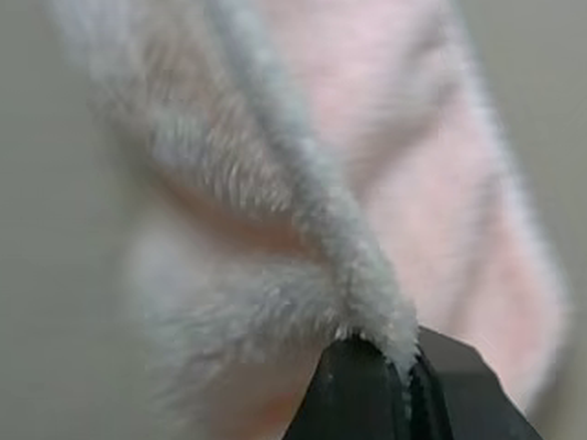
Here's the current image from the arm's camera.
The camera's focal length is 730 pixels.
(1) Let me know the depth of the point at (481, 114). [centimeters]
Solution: Looks like 20.1 cm.
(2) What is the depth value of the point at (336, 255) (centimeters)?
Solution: Somewhere near 9.0 cm.
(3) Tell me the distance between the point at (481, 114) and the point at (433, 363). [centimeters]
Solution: 13.5 cm or so.
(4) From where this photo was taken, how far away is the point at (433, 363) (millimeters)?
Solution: The camera is 79 mm from the point at (433, 363).
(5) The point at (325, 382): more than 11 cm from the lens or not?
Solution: nope
